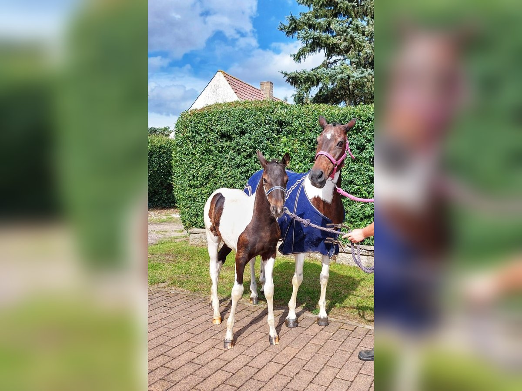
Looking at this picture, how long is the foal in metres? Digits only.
1.34

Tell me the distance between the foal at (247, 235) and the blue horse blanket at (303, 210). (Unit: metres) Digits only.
0.56

